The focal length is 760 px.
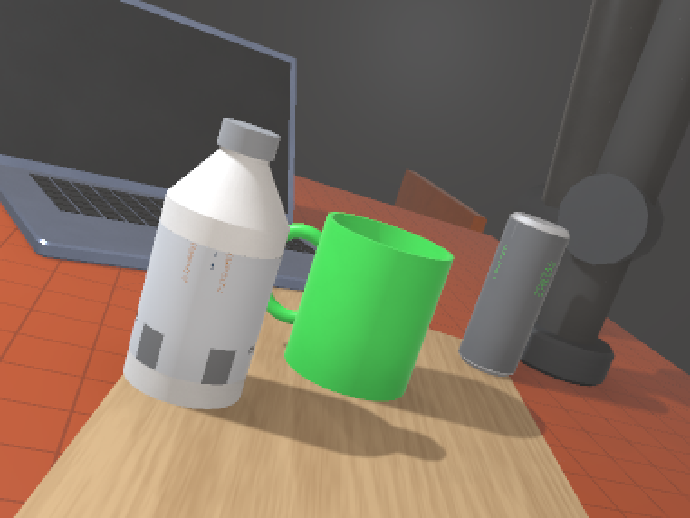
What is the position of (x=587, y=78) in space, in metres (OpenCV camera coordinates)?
(0.275, -0.201, 0.867)

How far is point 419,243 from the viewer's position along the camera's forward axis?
0.55m

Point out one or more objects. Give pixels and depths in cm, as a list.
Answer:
- can (513, 294): 61.7 cm
- bottle (210, 274): 39.3 cm
- laptop (115, 113): 82.9 cm
- mug (363, 306): 48.0 cm

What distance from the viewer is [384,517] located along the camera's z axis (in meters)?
0.36

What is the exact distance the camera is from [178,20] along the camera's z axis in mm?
892

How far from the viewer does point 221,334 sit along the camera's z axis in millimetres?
403

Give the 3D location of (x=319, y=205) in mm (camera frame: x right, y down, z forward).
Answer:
(-36, -80, 1210)

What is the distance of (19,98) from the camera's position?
0.77m

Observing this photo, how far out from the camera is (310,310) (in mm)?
501

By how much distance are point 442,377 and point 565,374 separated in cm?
15.8

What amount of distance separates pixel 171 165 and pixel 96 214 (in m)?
0.18

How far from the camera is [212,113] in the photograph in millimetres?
898

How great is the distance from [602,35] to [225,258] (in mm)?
624

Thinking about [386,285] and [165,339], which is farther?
[386,285]

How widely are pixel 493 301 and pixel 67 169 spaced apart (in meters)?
0.44

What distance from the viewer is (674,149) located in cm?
66.9
